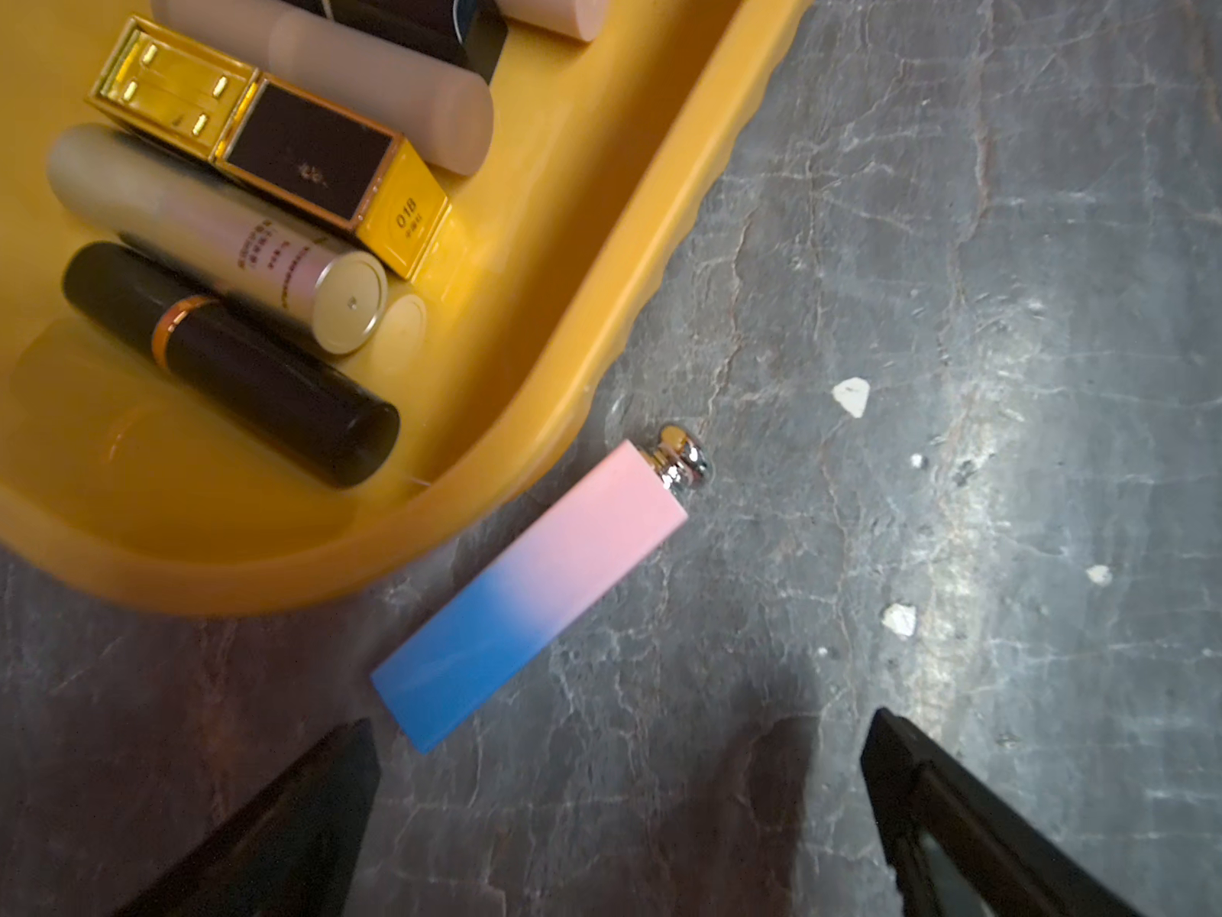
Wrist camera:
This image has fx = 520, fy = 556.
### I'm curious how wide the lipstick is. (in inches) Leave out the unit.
0.8

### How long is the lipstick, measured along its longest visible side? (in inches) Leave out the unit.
3.1

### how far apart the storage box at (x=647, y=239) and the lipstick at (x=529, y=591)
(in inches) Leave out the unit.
2.7

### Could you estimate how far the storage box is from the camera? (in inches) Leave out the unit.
2.3

